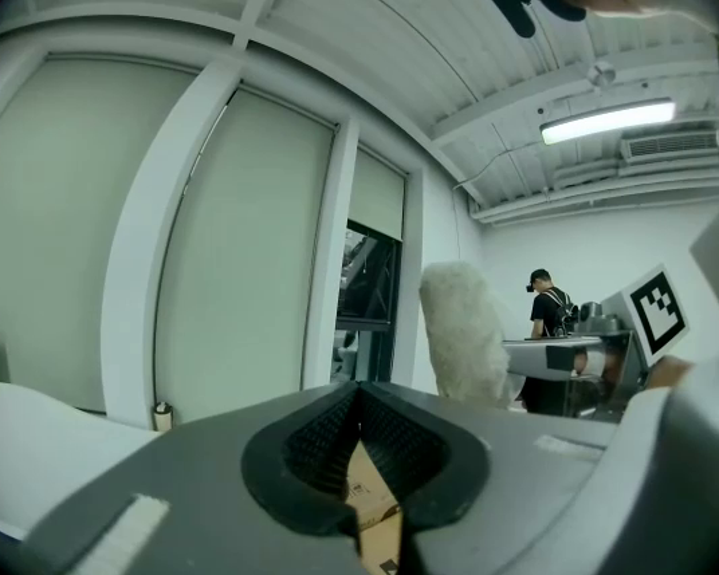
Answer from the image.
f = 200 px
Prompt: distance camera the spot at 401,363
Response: ~167.4 centimeters

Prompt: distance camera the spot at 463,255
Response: ~227.1 centimeters

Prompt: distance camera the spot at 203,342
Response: ~87.8 centimeters

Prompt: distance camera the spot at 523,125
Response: ~135.6 centimeters

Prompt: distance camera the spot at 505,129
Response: ~148.3 centimeters

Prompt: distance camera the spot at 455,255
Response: ~212.9 centimeters

